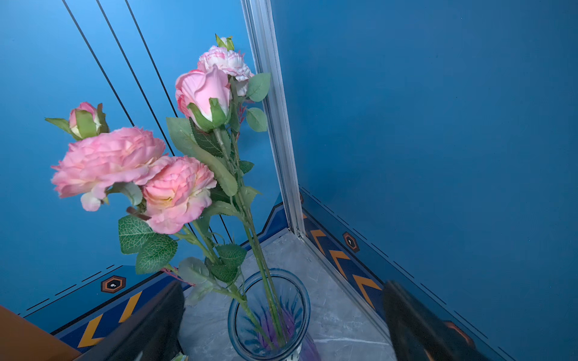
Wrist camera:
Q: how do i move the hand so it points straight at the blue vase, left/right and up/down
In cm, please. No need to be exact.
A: 4 cm left / 18 cm down
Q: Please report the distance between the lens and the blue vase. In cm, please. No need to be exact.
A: 23 cm
